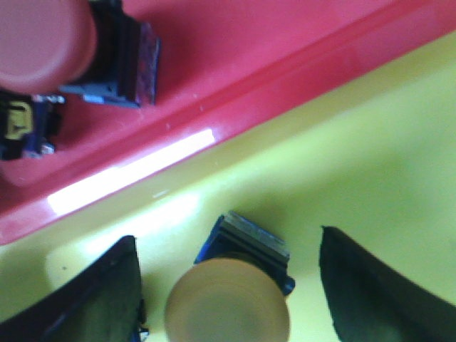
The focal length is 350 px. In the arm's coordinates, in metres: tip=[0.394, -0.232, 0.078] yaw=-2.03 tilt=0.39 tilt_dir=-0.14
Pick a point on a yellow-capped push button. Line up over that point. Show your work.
Yellow-capped push button: pixel (229, 317)
Going straight down, the gripper lands at: (234, 259)
Offset right in the picture ≈ 0.000 m
Offset up in the picture ≈ -0.012 m
Picture right, in the arm's axes = (cos(yaw), sin(yaw)) = (cos(-2.03), sin(-2.03)) = (-0.443, -0.896)
Picture up, in the arm's axes = (-sin(yaw), cos(yaw)) = (0.896, -0.443)
Move = offset right × picture right + offset up × picture up = 0.000 × (-0.443, -0.896) + (-0.012) × (0.896, -0.443) = (-0.011, 0.005) m
New position = tip + move = (0.394, -0.232) + (-0.011, 0.005) = (0.383, -0.227) m
Length of the move = √((-0.011)² + 0.005²) = 0.012 m
Already lined up (within 0.02 m)? 0.012 < 0.02, so yes
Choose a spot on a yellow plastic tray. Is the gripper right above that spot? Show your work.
Yellow plastic tray: pixel (371, 157)
Going straight down, the gripper lands at: (234, 259)
Offset right in the picture ≈ 0.060 m
Offset up in the picture ≈ 0.033 m
Picture right, in the arm's axes = (cos(yaw), sin(yaw)) = (cos(-2.03), sin(-2.03)) = (-0.443, -0.896)
Picture up, in the arm's axes = (-sin(yaw), cos(yaw)) = (0.896, -0.443)
Move = offset right × picture right + offset up × picture up = 0.060 × (-0.443, -0.896) + 0.033 × (0.896, -0.443) = (0.003, -0.068) m
New position = tip + move = (0.394, -0.232) + (0.003, -0.068) = (0.397, -0.300) m
Length of the move = √(0.003² + (-0.068)²) = 0.068 m
Lined up (within 0.02 m)? 0.068 ≥ 0.02, so no
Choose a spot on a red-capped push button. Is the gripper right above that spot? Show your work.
Red-capped push button: pixel (42, 39)
Going straight down, the gripper lands at: (234, 259)
Offset right in the picture ≈ -0.049 m
Offset up in the picture ≈ 0.067 m
Picture right, in the arm's axes = (cos(yaw), sin(yaw)) = (cos(-2.03), sin(-2.03)) = (-0.443, -0.896)
Picture up, in the arm's axes = (-sin(yaw), cos(yaw)) = (0.896, -0.443)
Move = offset right × picture right + offset up × picture up = -0.049 × (-0.443, -0.896) + 0.067 × (0.896, -0.443) = (0.082, 0.014) m
New position = tip + move = (0.394, -0.232) + (0.082, 0.014) = (0.476, -0.218) m
Length of the move = √(0.082² + 0.014²) = 0.083 m
Lined up (within 0.02 m)? 0.083 ≥ 0.02, so no
